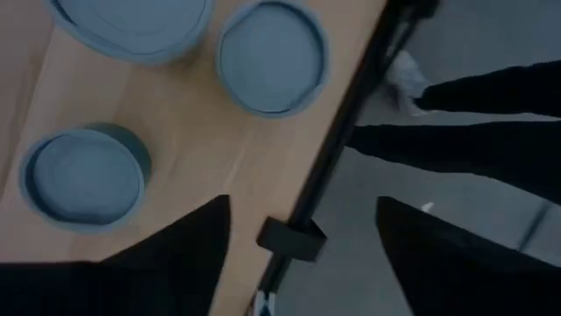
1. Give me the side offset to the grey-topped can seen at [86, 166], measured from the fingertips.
130 millimeters to the left.
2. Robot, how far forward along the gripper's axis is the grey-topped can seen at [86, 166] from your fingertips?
63 millimeters.
